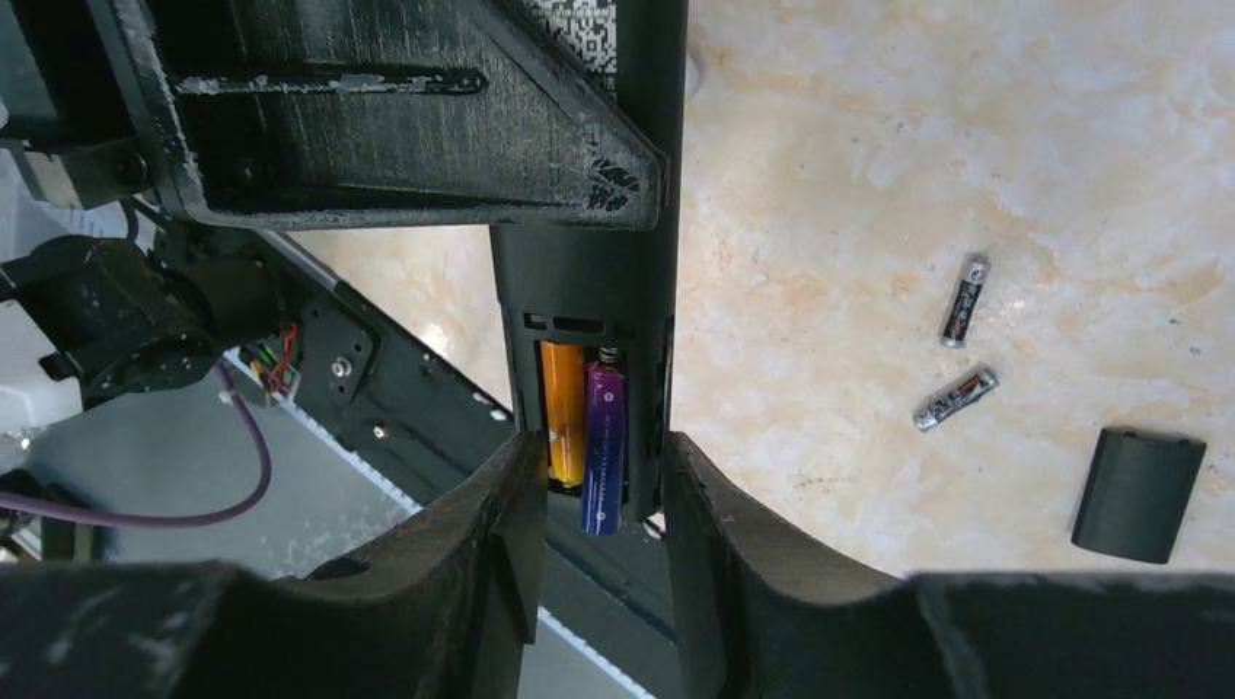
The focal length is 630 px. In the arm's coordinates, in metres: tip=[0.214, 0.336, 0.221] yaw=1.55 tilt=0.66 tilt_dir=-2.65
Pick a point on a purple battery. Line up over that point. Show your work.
Purple battery: pixel (606, 382)
Going straight down, the gripper lands at: (601, 440)
Error right in the picture: about 0.003 m
Error up in the picture: about 0.016 m
Picture right, in the arm's axes = (cos(yaw), sin(yaw)) = (cos(1.55), sin(1.55)) = (0.021, 1.000)
Picture up, in the arm's axes = (-sin(yaw), cos(yaw)) = (-1.000, 0.021)
Move = error right * picture right + error up * picture up = 0.003 * (0.021, 1.000) + 0.016 * (-1.000, 0.021) = (-0.016, 0.003) m
Goal = tip + move = (0.214, 0.336) + (-0.016, 0.003) = (0.198, 0.339) m
Length of the move = sqrt((-0.016)^2 + 0.003^2) = 0.016 m
Already lined up (within 0.02 m)? 0.016 < 0.02, so yes
